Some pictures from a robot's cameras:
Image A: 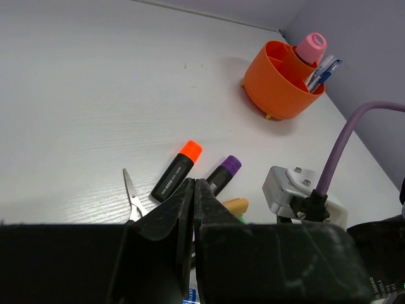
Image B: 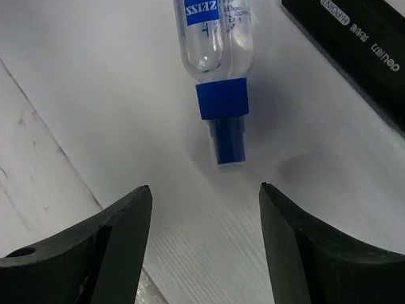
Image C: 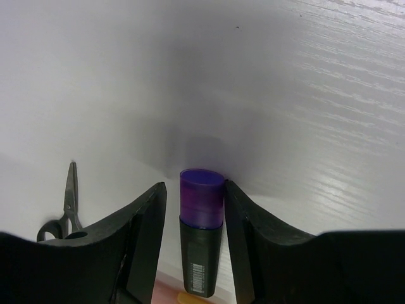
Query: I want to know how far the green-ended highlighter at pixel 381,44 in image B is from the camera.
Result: About 10.9 centimetres
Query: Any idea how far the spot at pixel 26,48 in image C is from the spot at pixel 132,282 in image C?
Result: About 14.6 centimetres
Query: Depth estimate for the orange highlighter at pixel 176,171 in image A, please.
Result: About 32.6 centimetres
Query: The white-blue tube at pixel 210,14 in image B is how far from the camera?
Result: About 12.2 centimetres
